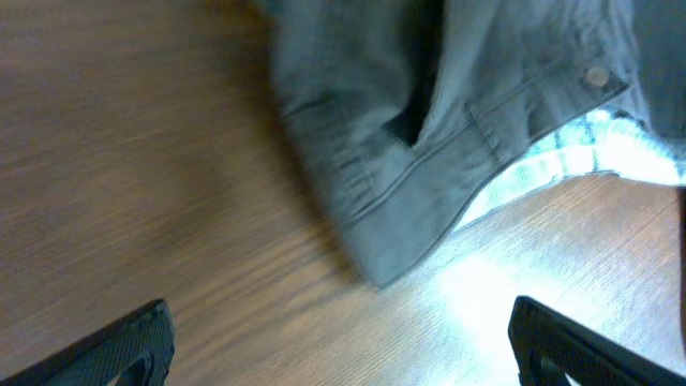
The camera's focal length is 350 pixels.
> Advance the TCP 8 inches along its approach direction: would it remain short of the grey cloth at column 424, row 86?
No.
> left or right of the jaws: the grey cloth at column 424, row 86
Right.
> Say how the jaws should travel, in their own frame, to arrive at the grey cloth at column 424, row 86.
1.8 inches right / 1.6 inches up / 5.3 inches forward.
